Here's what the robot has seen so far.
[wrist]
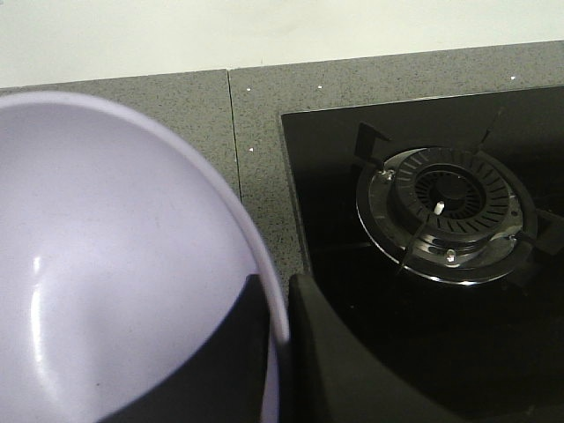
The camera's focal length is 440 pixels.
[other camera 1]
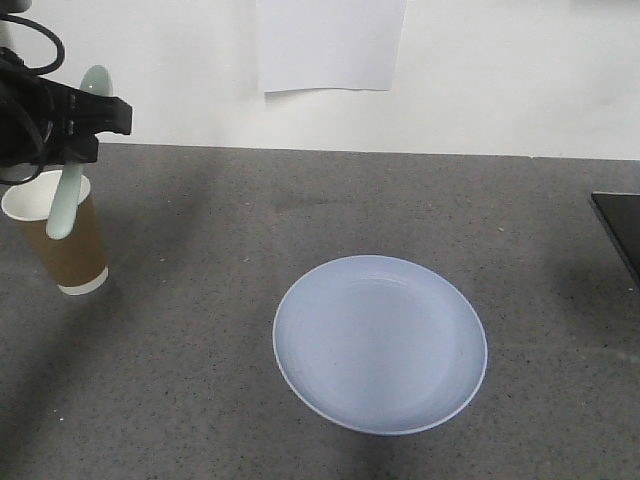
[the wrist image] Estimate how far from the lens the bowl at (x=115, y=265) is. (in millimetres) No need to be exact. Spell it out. One hundred eighty millimetres.
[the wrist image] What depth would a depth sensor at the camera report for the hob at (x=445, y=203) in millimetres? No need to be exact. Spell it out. Four hundred twenty-seven millimetres.
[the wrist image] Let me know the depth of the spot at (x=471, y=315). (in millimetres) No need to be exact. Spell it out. Three hundred eighty-six millimetres.
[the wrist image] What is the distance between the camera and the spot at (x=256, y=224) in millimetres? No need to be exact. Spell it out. Four hundred fifty-five millimetres.
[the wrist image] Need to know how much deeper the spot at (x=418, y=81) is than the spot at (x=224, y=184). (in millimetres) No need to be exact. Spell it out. Four hundred seventy-four millimetres.
